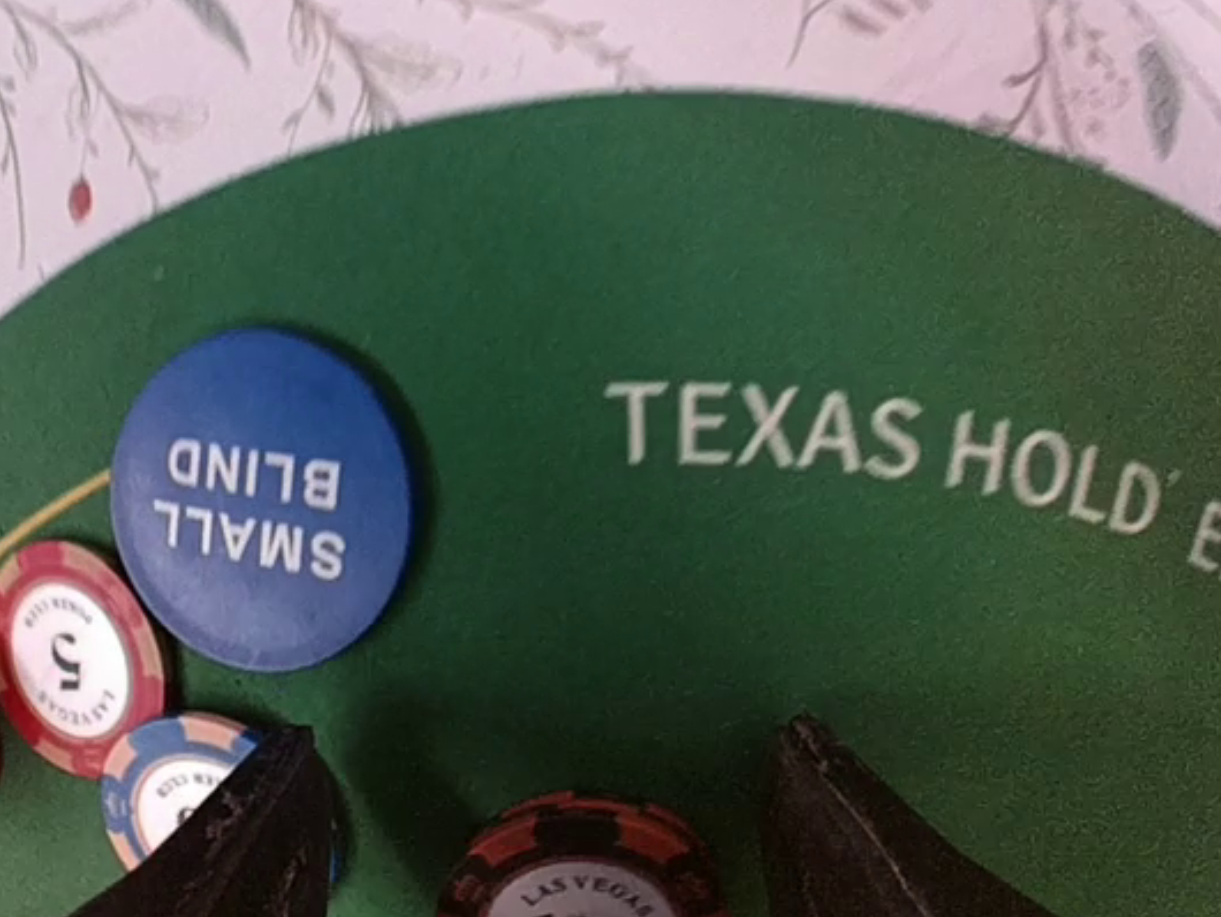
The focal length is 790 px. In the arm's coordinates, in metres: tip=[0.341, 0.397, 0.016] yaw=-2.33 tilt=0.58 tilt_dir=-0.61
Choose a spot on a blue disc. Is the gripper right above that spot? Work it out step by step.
Blue disc: at (261, 491)
Going straight down, the gripper lands at: (548, 752)
Gap right in the picture ≈ -0.038 m
Gap up in the picture ≈ 0.037 m
Picture right, in the arm's axes = (cos(yaw), sin(yaw)) = (cos(-2.33), sin(-2.33)) = (-0.688, -0.725)
Picture up, in the arm's axes = (-sin(yaw), cos(yaw)) = (0.725, -0.688)
Move = gap right × picture right + gap up × picture up = -0.038 × (-0.688, -0.725) + 0.037 × (0.725, -0.688) = (0.053, 0.002) m
New position = tip + move = (0.341, 0.397) + (0.053, 0.002) = (0.394, 0.399) m
Distance to move = √(0.053² + 0.002²) = 0.053 m
Lined up (within 0.02 m)? 0.053 ≥ 0.02, so no
